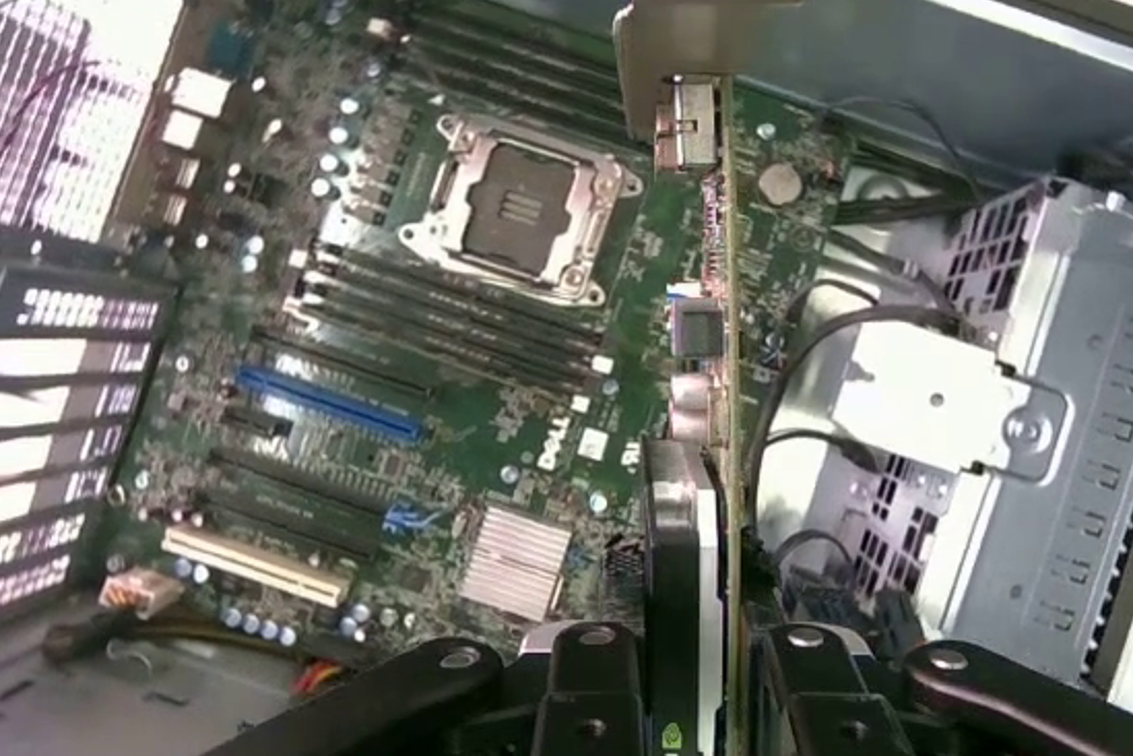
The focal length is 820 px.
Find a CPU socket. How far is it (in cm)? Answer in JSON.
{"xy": [523, 199], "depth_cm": 38.7}
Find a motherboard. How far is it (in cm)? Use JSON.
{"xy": [417, 238], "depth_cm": 38.6}
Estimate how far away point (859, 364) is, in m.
0.308
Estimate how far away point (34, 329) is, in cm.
30.2
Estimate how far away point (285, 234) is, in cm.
38.7
